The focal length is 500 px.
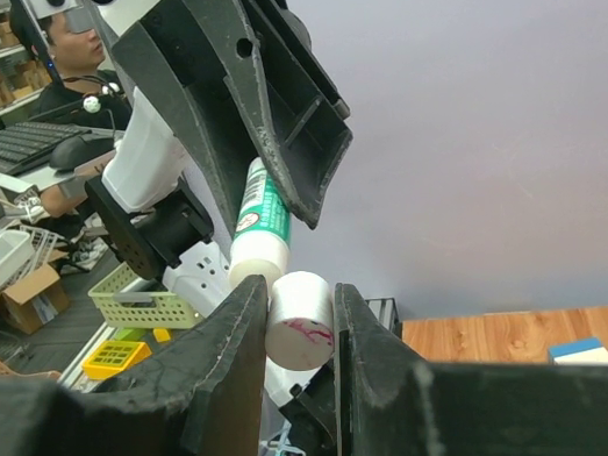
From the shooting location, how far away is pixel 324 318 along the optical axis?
13.3cm

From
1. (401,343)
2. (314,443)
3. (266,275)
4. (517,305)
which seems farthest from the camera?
(517,305)

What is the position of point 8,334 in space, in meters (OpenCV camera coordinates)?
(-1.577, 0.570, 2.707)

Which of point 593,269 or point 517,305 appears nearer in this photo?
point 593,269

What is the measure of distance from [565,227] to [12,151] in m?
0.859

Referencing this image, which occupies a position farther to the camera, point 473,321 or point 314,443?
point 473,321

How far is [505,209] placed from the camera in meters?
0.718

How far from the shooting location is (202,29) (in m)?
0.212

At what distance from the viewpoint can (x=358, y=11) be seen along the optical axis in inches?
24.78

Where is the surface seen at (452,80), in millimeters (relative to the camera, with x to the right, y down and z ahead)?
(195, -192, 645)

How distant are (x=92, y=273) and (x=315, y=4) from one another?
112.11 inches

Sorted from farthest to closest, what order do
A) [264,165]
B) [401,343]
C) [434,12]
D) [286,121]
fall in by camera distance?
[434,12], [286,121], [264,165], [401,343]

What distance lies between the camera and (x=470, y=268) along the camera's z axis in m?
0.780

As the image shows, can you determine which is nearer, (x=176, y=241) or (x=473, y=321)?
(x=176, y=241)

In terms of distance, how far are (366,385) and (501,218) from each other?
0.715 meters

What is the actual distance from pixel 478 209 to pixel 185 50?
1.946ft

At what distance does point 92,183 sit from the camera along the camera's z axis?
524 mm

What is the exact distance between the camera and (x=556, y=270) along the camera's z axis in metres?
0.746

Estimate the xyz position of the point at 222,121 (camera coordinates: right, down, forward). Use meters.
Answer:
(-0.035, -0.046, 0.219)

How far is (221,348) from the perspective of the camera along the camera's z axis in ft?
0.304

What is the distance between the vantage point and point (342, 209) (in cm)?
78.2

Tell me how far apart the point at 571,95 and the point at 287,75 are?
52.9 cm

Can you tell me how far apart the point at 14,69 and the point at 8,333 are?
2.545m
